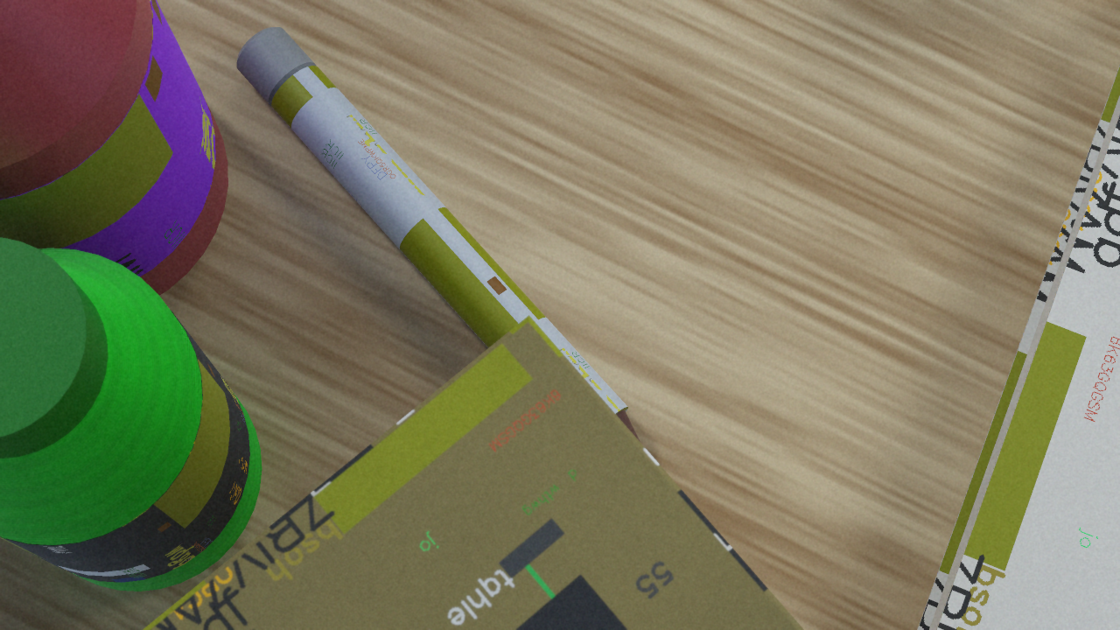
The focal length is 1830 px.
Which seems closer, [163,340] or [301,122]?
[163,340]

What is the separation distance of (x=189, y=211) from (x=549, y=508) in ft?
0.48

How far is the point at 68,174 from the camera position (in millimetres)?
302

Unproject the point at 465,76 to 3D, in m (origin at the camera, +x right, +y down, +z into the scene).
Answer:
(-0.020, -0.050, 0.384)

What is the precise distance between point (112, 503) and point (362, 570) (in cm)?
7.1

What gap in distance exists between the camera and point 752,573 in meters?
0.23

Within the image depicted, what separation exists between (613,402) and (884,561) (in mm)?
61

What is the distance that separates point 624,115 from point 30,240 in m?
0.13

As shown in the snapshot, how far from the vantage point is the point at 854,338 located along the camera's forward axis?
0.37m

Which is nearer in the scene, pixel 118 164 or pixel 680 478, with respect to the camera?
pixel 118 164

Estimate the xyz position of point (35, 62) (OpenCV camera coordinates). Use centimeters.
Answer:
(-8.1, -3.9, 28.2)

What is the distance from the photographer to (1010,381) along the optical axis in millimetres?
366

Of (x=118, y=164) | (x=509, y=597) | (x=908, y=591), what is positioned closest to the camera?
(x=509, y=597)

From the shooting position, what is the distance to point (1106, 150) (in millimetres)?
370

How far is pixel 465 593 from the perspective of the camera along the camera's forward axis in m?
0.23

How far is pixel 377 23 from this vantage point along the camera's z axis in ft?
1.27

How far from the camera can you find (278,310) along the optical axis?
0.37 m
